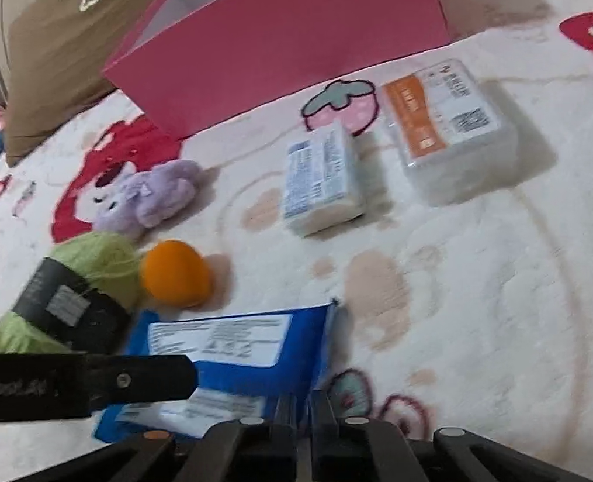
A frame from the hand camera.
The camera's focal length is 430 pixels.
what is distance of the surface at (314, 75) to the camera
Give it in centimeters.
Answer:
It's about 34.4 centimetres away.
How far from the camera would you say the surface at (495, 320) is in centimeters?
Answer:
I'd estimate 16.0 centimetres.
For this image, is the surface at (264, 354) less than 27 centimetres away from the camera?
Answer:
yep
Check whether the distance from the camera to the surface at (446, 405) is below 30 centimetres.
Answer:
yep
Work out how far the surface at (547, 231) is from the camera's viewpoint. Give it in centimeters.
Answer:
Close to 17.1 centimetres.
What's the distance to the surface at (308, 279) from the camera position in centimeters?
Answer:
It's about 22.2 centimetres away.
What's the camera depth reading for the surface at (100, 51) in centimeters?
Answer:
61.3 centimetres, roughly.
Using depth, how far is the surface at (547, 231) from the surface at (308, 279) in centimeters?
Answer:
Close to 12.0 centimetres.
